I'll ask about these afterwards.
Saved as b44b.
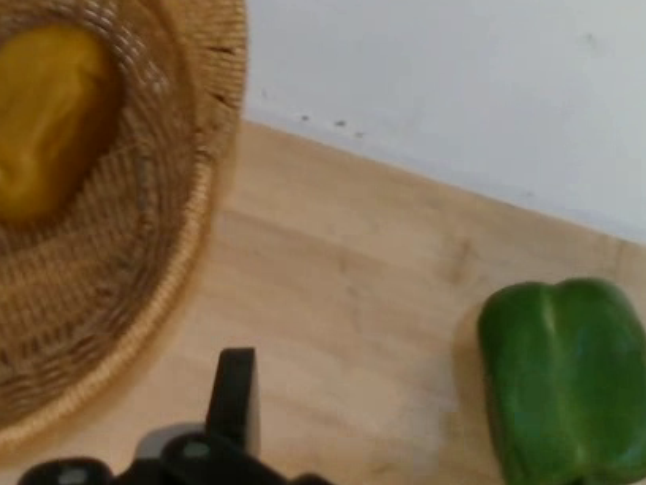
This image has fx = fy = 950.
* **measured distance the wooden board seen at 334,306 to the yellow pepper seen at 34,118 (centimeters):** 15.4
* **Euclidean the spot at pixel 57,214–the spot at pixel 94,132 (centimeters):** 4.2
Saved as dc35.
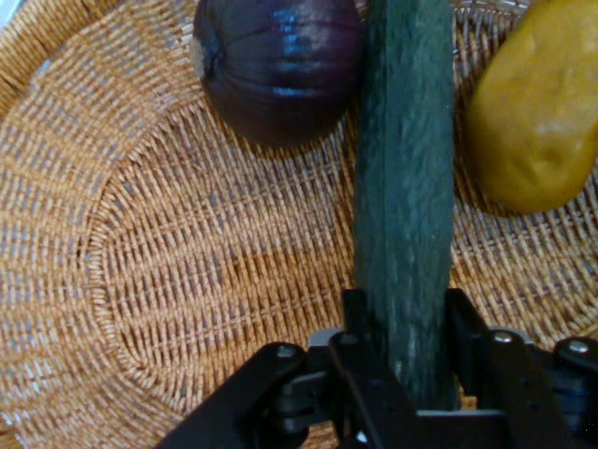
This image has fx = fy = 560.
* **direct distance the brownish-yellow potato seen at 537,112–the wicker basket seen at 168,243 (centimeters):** 18.5
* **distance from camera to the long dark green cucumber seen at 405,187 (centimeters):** 17.5
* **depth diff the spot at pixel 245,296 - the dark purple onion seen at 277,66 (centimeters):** 5.3
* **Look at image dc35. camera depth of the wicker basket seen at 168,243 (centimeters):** 29.6
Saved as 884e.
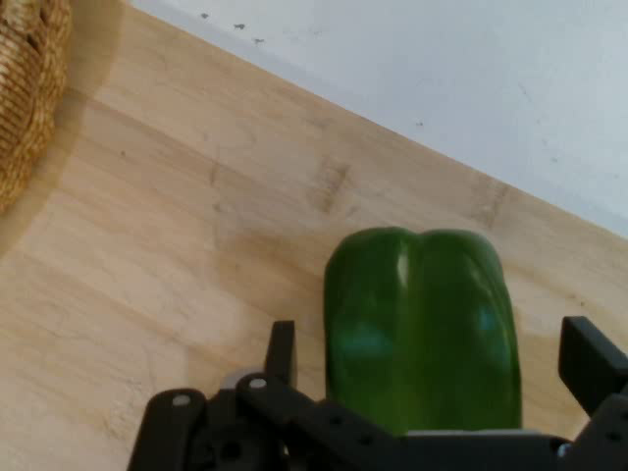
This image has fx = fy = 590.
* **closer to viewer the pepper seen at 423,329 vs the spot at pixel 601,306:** pepper seen at 423,329
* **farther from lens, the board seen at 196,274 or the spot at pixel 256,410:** board seen at 196,274
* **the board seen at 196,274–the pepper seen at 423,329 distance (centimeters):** 10.6
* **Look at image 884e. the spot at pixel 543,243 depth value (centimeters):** 24.7
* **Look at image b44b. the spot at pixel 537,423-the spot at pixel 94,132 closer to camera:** spot at pixel 537,423
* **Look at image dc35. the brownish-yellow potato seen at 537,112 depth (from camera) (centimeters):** 21.8
